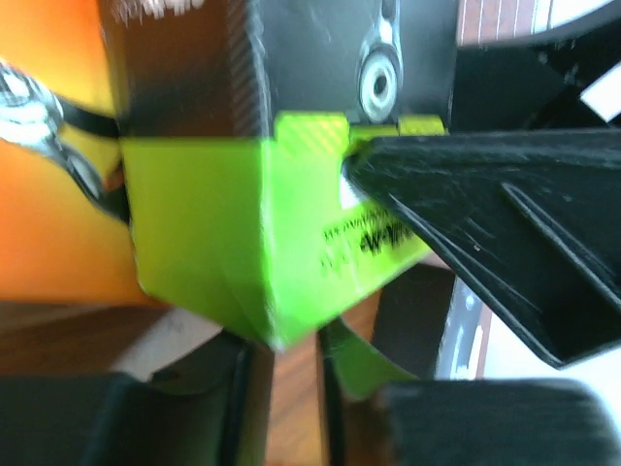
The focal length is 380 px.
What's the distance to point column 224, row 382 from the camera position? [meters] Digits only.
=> 0.066
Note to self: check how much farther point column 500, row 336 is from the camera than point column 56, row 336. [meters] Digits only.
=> 0.608
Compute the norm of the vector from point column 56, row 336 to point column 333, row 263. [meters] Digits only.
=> 0.088
